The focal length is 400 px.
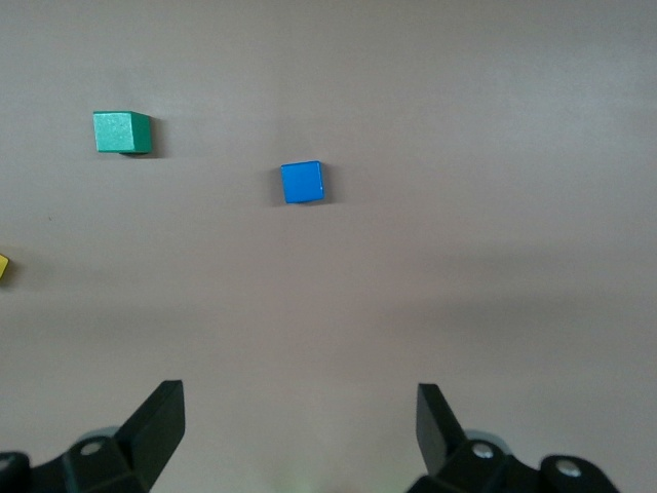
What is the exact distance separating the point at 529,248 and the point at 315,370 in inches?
14.38

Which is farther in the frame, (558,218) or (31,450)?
(31,450)

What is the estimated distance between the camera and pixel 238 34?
1.701 ft

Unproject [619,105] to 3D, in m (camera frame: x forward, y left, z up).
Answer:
(0.534, -0.391, 0.194)

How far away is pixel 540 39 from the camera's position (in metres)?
0.52

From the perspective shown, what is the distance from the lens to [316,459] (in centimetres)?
64.1

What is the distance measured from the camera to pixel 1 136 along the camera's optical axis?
21.43 inches

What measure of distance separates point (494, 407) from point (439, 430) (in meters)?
0.59

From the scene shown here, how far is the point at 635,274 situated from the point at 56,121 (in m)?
0.85

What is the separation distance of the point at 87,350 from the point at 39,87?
1.255 ft

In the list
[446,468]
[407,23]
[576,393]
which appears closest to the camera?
[446,468]

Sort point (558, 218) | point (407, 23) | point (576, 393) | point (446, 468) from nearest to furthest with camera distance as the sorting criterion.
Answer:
point (446, 468)
point (407, 23)
point (558, 218)
point (576, 393)

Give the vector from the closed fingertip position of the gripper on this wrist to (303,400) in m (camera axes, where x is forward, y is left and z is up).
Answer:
(0.457, 0.033, -0.178)

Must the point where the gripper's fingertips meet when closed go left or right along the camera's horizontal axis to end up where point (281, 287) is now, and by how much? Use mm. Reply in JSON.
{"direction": "left", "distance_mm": 62}

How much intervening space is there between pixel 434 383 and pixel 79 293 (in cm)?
55.6

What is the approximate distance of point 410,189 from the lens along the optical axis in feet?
1.83

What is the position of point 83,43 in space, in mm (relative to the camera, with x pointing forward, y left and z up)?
(521, 327, 271)

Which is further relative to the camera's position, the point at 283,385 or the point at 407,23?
the point at 283,385

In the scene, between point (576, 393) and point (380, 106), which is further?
point (576, 393)

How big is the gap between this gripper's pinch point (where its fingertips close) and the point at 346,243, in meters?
0.42

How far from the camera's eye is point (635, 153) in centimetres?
54.6

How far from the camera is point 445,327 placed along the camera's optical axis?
1.958 feet

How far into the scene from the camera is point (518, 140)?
54.4 centimetres

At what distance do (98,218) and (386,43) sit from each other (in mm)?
469

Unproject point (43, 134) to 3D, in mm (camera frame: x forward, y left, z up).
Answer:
(544, 397, 158)

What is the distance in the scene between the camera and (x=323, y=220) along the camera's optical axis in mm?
567

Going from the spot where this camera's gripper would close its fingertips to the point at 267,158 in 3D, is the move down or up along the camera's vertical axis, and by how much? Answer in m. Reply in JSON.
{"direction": "up", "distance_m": 0.184}
